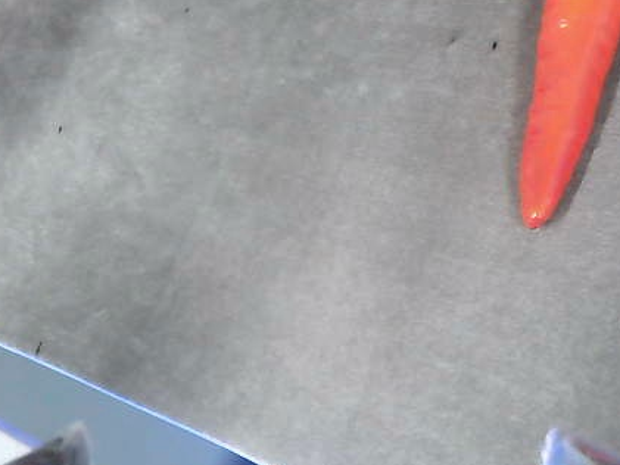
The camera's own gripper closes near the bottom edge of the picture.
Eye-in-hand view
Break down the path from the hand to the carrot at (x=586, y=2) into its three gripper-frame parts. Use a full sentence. I can touch the carrot at (x=586, y=2) with my fingertips by moving 12.3 cm to the right, 9.8 cm up and 22.7 cm forward.
